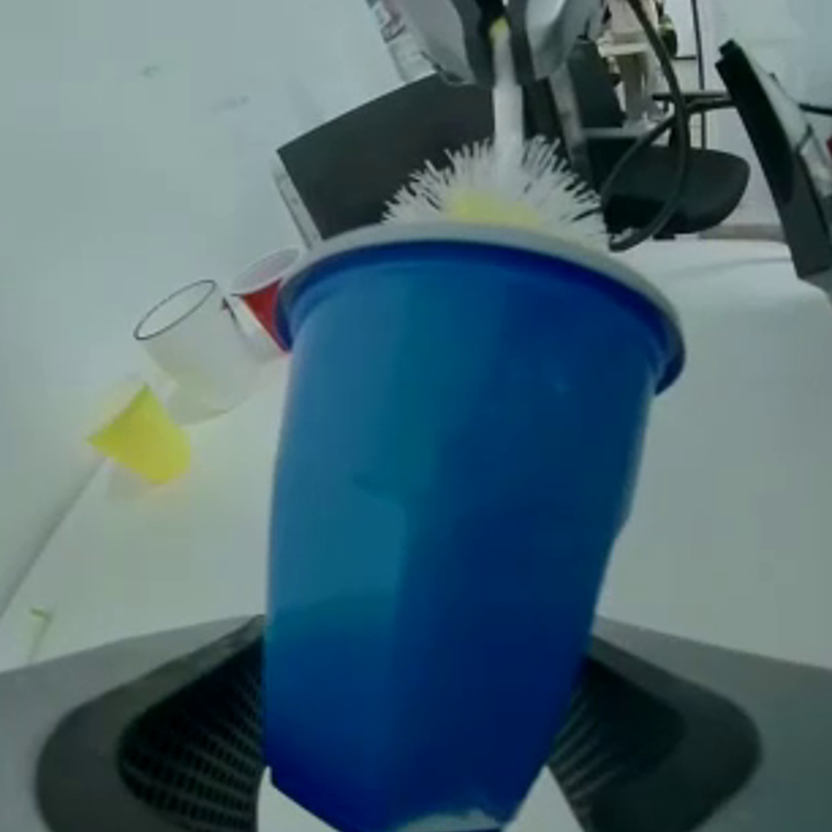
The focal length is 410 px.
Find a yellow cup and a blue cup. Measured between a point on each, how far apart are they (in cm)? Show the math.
Yellow cup: at (140, 436), depth ≈ 27.3 cm
Blue cup: at (477, 373), depth ≈ 5.1 cm
Difference across the image ≈ 20.7 cm
Depth difference = 27.3 - 5.1 = 22.2 cm
Total distance = sqrt(difference across the image^2 + depth difference^2) = sqrt(20.7^2 + 22.2^2) = 30.4 cm
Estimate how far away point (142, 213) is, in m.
0.396
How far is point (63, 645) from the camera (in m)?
0.221
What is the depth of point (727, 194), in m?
0.696
